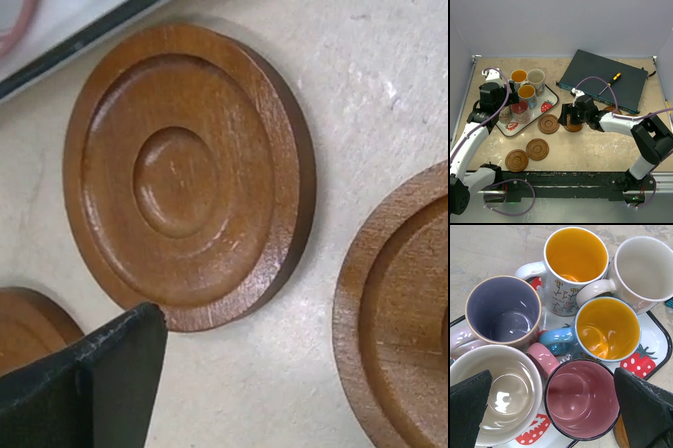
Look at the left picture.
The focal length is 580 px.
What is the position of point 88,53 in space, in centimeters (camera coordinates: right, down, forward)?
(-5.3, -6.8, 24.7)

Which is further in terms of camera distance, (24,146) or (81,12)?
(24,146)

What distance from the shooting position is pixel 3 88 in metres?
0.252

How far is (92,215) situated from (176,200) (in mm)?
40

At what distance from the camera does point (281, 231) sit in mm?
189

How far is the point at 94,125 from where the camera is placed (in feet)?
0.771

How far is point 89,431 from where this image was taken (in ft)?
0.342

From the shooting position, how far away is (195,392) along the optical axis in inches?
9.06

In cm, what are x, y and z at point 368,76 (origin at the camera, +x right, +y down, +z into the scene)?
(4.5, -4.6, 17.8)

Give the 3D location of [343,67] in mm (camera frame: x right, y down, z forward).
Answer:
(38, -50, 183)

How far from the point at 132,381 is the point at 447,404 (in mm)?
95

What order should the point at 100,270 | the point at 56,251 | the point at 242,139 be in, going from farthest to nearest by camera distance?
1. the point at 56,251
2. the point at 100,270
3. the point at 242,139

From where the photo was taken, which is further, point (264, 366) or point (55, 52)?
point (55, 52)

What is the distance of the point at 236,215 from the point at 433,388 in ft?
0.283

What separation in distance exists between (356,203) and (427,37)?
54 mm

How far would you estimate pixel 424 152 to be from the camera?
0.554 feet

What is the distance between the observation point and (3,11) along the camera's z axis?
0.803ft

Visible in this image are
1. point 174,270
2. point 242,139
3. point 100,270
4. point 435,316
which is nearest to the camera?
point 435,316

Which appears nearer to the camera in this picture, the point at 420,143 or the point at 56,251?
the point at 420,143

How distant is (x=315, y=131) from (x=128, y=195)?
0.079 m

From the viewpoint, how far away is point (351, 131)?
0.183 meters

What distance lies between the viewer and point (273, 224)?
19.1 centimetres

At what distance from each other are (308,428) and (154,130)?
0.121 m
